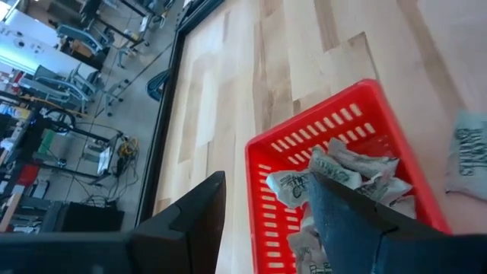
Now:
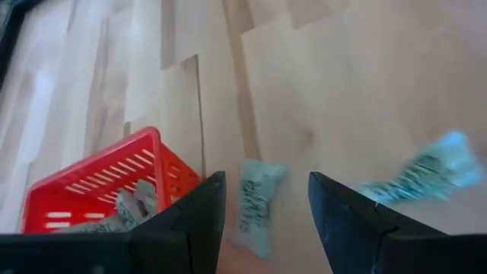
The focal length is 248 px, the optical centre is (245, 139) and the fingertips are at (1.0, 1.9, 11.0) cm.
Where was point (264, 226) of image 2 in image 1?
out of view
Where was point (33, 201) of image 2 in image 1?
[250, 154]
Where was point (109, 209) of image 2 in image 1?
[297, 167]
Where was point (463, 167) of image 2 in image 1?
out of view
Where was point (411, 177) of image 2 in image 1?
out of view
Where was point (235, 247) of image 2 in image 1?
[448, 194]
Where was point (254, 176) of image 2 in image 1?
[470, 125]
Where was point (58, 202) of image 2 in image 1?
[264, 157]
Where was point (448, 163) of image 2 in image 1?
out of view
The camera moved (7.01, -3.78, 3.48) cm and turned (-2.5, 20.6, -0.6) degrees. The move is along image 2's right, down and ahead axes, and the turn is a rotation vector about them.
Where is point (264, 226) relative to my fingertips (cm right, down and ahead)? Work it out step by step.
Match in image 1: out of view, so can't triangulate
Estimated depth ≈ 14.4 cm
Right of the camera = (x - centre x) × depth / focal length = (264 - 245) × 14.4 / 248 = 1.1 cm
Down from the camera = (y - centre y) × depth / focal length = (226 - 139) × 14.4 / 248 = 5.1 cm
From the fingertips = (right, down, depth) - fingertips = (1.1, 5.1, 14.4) - (1.0, 1.9, 11.0) = (0.1, 3.2, 3.4) cm
Between the fingers? no
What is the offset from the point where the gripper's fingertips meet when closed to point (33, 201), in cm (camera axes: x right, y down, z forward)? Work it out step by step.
Match in image 1: (250, 154)
Lens distortion: small
With the camera's turn undone = (250, 154) rotated by (2.5, -20.6, 0.6) degrees = (157, 143)
Disparity in x = 157 - 33 = 124 px
Pixels from centre = 157 - 245 = -88 px
Depth = (focal length × move right - pixels from centre × move ahead) / disparity = (248 × 7.01 - (-88) × 3.48) / 124 = (1738.48 - (-306.24)) / 124 = 2044.72 / 124 = 16.5 cm
Right of the camera ≈ -14.4 cm
Down from the camera ≈ 4.2 cm
From the fingertips = (right, down, depth) - fingertips = (-14.4, 4.2, 16.5) - (1.0, 1.9, 11.0) = (-15.4, 2.3, 5.5) cm
Between the fingers? no
